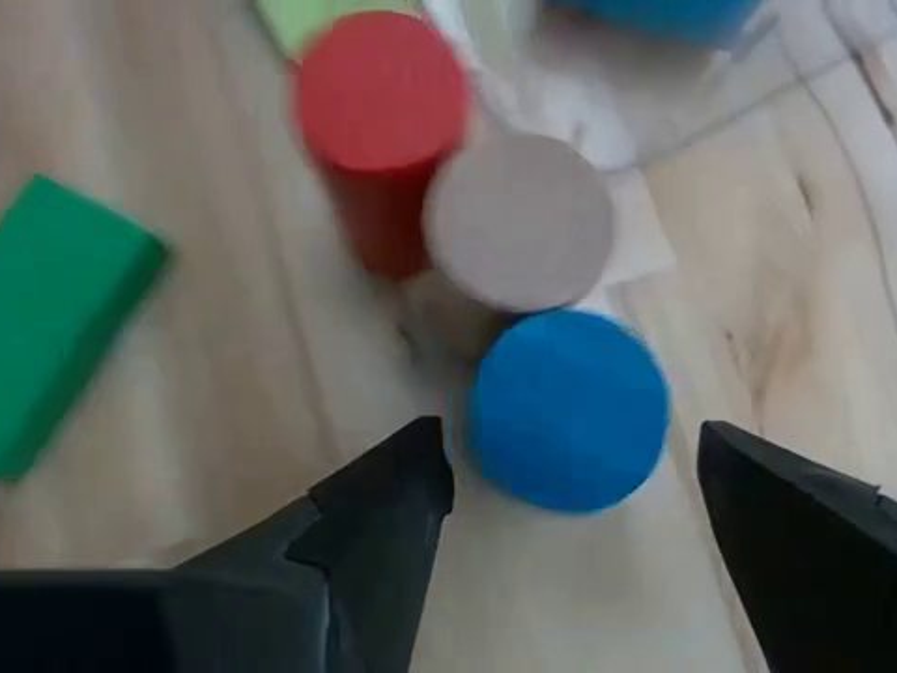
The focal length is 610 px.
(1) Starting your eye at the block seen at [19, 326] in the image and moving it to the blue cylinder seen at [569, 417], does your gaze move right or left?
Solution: Right.
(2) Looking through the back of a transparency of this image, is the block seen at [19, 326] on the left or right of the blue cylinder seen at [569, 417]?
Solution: Right.
